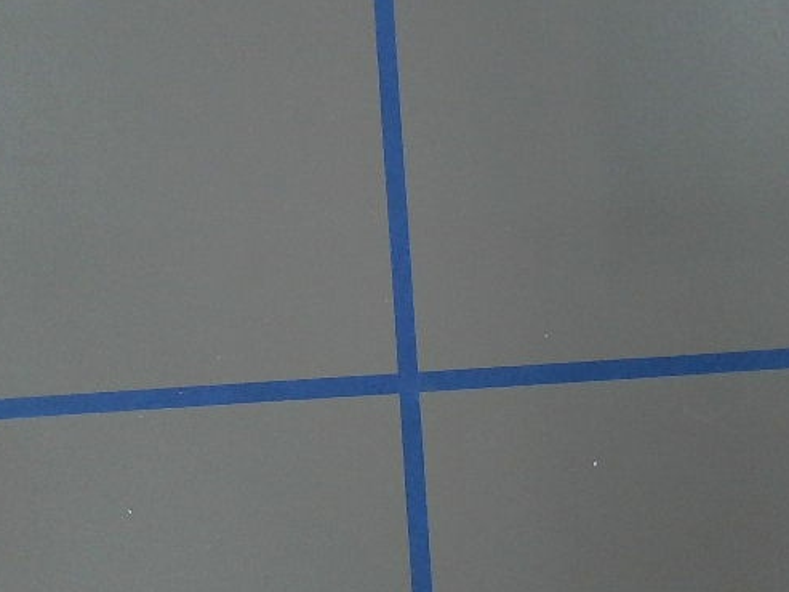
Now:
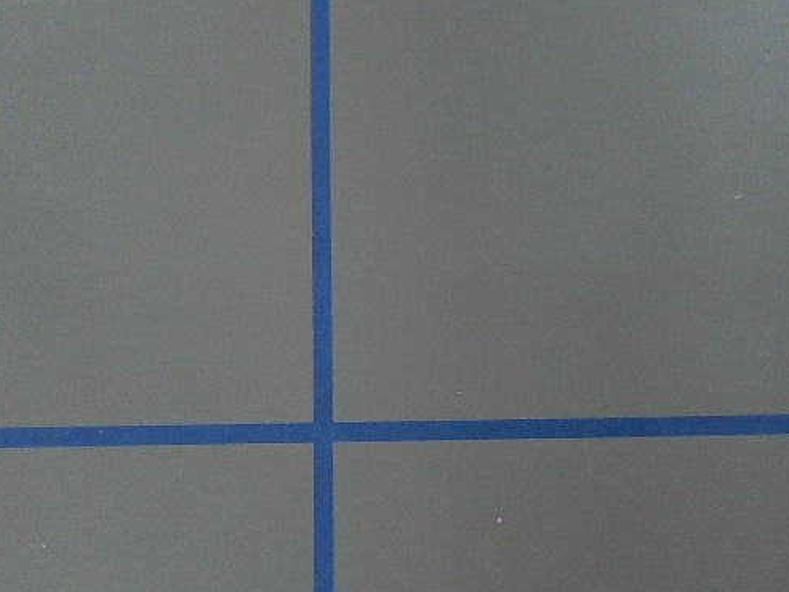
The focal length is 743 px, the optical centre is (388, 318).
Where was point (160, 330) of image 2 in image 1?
[235, 285]
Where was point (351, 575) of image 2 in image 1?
[445, 526]
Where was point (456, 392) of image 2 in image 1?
[544, 335]
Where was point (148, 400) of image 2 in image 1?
[226, 358]
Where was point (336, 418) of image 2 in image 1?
[422, 368]
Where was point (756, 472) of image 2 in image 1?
out of view
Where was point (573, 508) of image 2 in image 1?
[671, 447]
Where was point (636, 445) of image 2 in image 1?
[732, 380]
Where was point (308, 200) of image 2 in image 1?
[380, 144]
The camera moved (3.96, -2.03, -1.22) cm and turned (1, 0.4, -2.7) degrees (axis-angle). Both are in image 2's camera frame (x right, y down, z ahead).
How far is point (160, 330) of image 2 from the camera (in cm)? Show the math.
Match in image 1: (235, 285)
Lens distortion: small
With the camera's turn undone = (235, 285) rotated by (-1, -0.4, 2.7) degrees = (231, 291)
Disparity in x = 231 - 160 = 71 px
Pixels from centre = 231 - 388 = -157 px
Depth = (focal length × move right - pixels from centre × move ahead) / disparity = (743 × 3.96 - (-157) × (-1.22)) / 71 = (2942.28 - 191.54) / 71 = 2750.74 / 71 = 38.7 cm
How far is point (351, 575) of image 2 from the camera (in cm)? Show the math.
Match in image 1: (445, 526)
Lens distortion: small
With the camera's turn undone = (445, 526) rotated by (-1, -0.4, 2.7) degrees = (430, 542)
Disparity in x = 430 - 351 = 79 px
Pixels from centre = 430 - 388 = 42 px
Depth = (focal length × move right - pixels from centre × move ahead) / disparity = (743 × 3.96 - 42 × (-1.22)) / 79 = (2942.28 - (-51.24)) / 79 = 2993.52 / 79 = 37.9 cm
